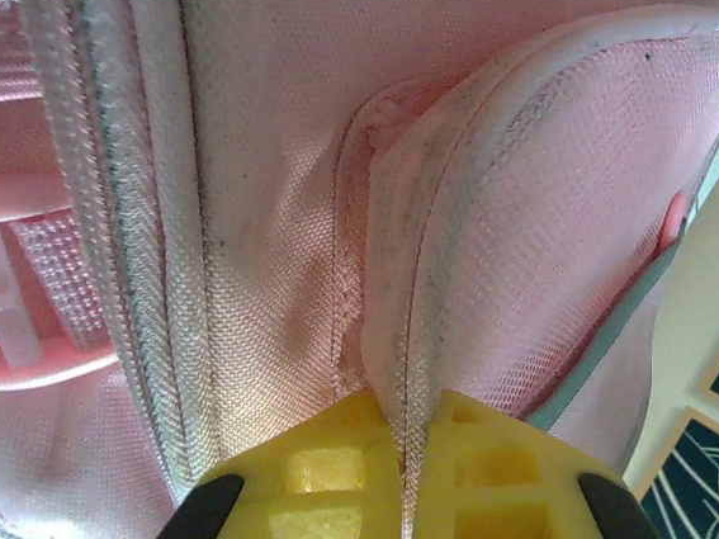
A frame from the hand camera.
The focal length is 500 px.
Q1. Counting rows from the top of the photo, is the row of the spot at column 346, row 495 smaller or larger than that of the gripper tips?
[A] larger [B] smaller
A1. [A] larger

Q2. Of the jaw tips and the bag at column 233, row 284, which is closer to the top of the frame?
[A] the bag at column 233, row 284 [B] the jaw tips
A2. [A] the bag at column 233, row 284

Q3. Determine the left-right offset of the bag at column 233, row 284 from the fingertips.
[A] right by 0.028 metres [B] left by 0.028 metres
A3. [B] left by 0.028 metres

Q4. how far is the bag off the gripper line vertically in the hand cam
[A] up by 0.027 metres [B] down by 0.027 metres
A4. [A] up by 0.027 metres

